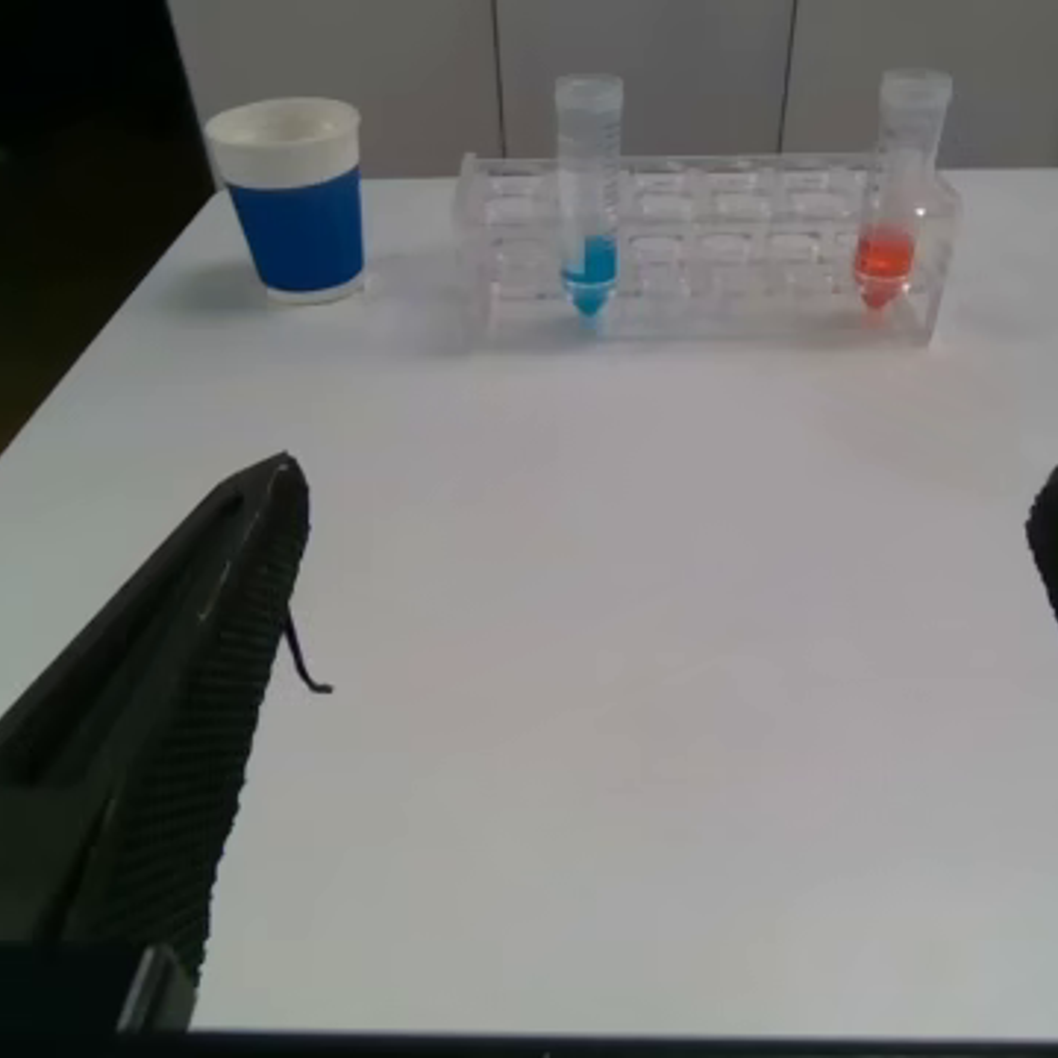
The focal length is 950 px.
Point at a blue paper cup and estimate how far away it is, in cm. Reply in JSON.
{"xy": [286, 148], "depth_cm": 46.3}
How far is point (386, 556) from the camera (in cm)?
36.7
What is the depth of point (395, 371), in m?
0.468
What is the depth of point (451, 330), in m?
0.497
